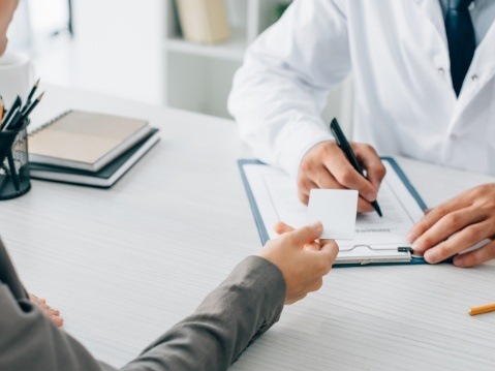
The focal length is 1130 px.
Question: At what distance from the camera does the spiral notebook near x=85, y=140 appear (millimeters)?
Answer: ~1720 mm

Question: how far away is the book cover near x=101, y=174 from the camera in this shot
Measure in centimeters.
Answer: ~165.2 cm

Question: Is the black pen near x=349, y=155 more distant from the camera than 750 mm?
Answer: yes

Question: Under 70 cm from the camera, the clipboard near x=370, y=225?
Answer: no

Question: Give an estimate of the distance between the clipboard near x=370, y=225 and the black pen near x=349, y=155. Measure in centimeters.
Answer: ~13.9 cm

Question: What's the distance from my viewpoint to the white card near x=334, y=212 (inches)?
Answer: ~61.4 in

